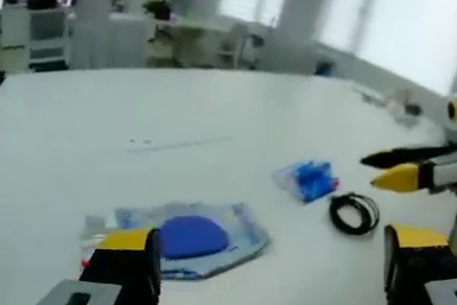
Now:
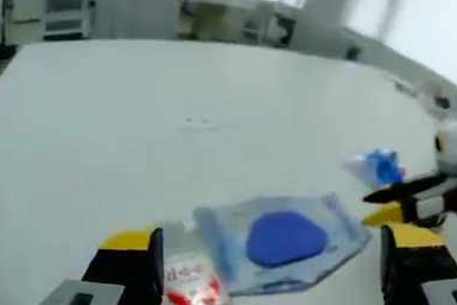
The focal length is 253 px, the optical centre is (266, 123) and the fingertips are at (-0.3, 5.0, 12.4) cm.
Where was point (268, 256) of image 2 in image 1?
[172, 250]
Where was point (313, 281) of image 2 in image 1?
[206, 274]
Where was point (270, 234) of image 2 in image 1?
[177, 233]
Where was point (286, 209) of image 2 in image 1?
[195, 214]
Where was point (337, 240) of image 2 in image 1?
[238, 242]
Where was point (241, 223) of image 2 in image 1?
[153, 223]
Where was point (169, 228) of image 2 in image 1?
[94, 221]
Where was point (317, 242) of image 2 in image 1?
[219, 242]
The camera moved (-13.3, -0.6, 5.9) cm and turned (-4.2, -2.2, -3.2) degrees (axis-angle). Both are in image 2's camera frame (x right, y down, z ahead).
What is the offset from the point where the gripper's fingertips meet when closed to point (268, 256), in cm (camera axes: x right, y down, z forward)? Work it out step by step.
In image 1: (172, 250)
Lens distortion: too large to triangulate
Depth by eye ≈ 25.8 cm
Right of the camera ≈ 0.3 cm
Down from the camera ≈ 15.1 cm
Offset = (right, down, depth) - fingertips = (0.3, 15.1, 25.8) - (-0.3, 5.0, 12.4) = (0.6, 10.1, 13.4) cm
Is that point where the fingertips would close? no
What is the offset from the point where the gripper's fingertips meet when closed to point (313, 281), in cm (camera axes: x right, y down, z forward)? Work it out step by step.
In image 1: (206, 274)
Lens distortion: too large to triangulate
Depth by eye ≈ 25.1 cm
Right of the camera ≈ 5.6 cm
Down from the camera ≈ 18.6 cm
Offset = (right, down, depth) - fingertips = (5.6, 18.6, 25.1) - (-0.3, 5.0, 12.4) = (5.9, 13.6, 12.7) cm
Is that point where the fingertips would close? no
